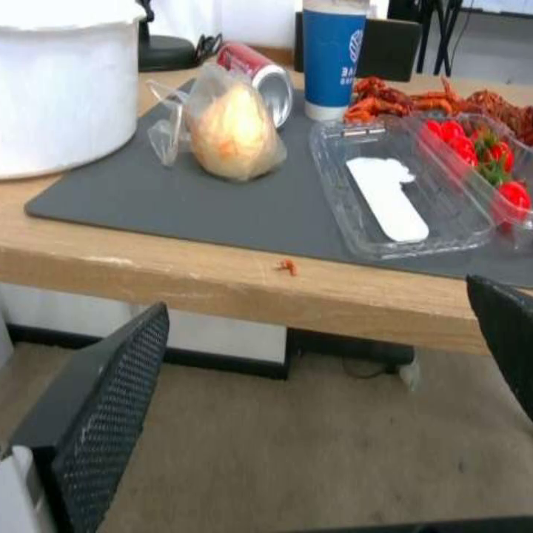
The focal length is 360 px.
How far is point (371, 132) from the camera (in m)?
0.396
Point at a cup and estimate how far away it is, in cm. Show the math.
Pixel: (334, 23)
Opposite edges: (303, 60), (357, 60)
Apparent size = 357 − 303 = 54 px
True size ≈ 6.4 cm
Depth = focal length × true size / apparent size = 360 × 6.4 / 54 = 42.7 cm
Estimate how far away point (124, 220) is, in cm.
26.1
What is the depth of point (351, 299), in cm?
21.5
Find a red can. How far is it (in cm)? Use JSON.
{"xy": [269, 78], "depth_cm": 39.0}
